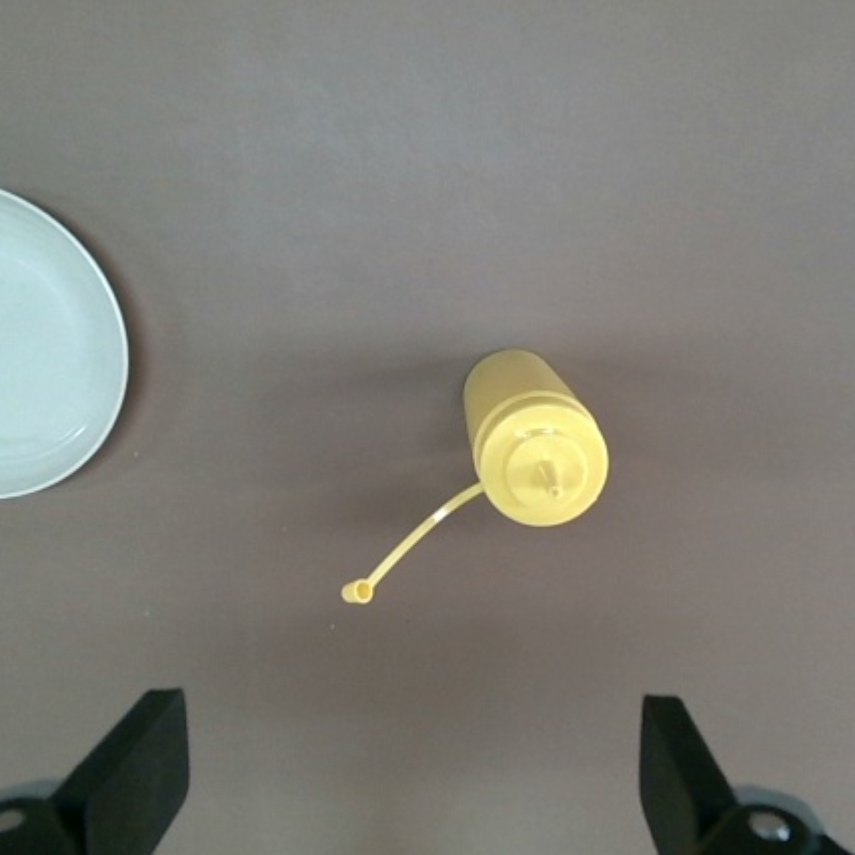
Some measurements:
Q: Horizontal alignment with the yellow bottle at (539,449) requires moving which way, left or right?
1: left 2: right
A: 2
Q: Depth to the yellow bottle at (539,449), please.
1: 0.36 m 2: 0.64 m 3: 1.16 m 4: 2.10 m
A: 1
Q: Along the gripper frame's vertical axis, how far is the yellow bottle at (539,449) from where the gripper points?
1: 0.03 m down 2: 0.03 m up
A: 2
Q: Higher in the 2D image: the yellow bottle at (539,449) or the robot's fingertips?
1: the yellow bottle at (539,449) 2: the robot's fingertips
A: 1
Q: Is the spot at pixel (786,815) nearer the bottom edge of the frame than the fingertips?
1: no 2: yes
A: 2
